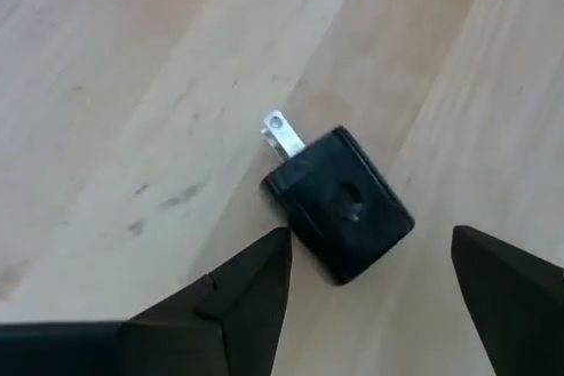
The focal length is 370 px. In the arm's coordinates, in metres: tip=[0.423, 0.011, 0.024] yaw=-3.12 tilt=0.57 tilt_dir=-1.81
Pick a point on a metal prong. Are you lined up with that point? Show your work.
Metal prong: pixel (283, 140)
Spot straight below the gripper: (364, 239)
Gap right in the image ≈ -0.026 m
Gap up in the image ≈ 0.036 m
Image right, in the arm's axes = (cos(yaw), sin(yaw)) = (cos(-3.12), sin(-3.12)) = (-1.000, -0.022)
Image up, in the arm's axes = (-sin(yaw), cos(yaw)) = (0.022, -1.000)
Move = gap right * image right + gap up * image up = -0.026 * (-1.000, -0.022) + 0.036 * (0.022, -1.000) = (0.027, -0.035) m
Target = tip + move = (0.423, 0.011) + (0.027, -0.035) = (0.450, -0.024) m
Length of the move = sqrt(0.027^2 + (-0.035)^2) = 0.044 m
Lined up (within 0.02 m)? 0.044 >= 0.02, so no
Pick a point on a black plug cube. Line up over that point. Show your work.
Black plug cube: pixel (336, 198)
Spot straight below the gripper: (364, 239)
Gap right in the image ≈ -0.010 m
Gap up in the image ≈ 0.012 m
Image right, in the arm's axes = (cos(yaw), sin(yaw)) = (cos(-3.12), sin(-3.12)) = (-1.000, -0.022)
Image up, in the arm's axes = (-sin(yaw), cos(yaw)) = (0.022, -1.000)
Move = gap right * image right + gap up * image up = -0.010 * (-1.000, -0.022) + 0.012 * (0.022, -1.000) = (0.010, -0.012) m
Target = tip + move = (0.423, 0.011) + (0.010, -0.012) = (0.433, -0.001) m
Length of the move = sqrt(0.010^2 + (-0.012)^2) = 0.016 m
Lined up already (within 0.02 m)? 0.016 < 0.02, so yes
